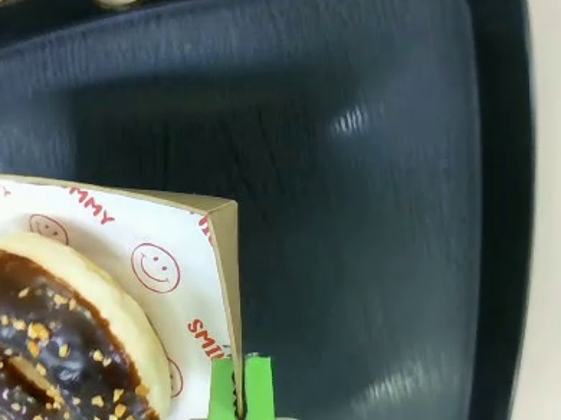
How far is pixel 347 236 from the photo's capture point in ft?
0.863

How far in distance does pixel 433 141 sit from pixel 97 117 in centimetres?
16.4

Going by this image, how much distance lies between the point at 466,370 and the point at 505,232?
96 millimetres

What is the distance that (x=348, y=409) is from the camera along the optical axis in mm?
302

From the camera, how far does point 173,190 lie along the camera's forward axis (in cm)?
25.7

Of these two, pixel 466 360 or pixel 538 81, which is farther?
pixel 466 360

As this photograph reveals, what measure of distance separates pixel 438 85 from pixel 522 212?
7.3cm

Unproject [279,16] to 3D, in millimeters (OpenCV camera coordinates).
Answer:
(1, -88, 227)

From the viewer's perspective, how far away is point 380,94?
0.785 ft

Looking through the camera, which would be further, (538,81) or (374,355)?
(374,355)

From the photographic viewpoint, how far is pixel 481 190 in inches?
10.02

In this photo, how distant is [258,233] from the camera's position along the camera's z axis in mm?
263

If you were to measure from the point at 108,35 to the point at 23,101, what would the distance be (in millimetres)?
57

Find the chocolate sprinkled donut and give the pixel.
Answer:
[51,354]

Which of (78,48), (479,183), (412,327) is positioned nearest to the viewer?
(78,48)

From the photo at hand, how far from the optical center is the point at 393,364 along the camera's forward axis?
0.291 meters

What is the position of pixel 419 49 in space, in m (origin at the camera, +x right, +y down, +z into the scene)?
(0.066, -0.075, 0.232)

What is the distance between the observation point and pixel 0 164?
0.821 feet

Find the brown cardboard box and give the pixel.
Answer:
(225,269)
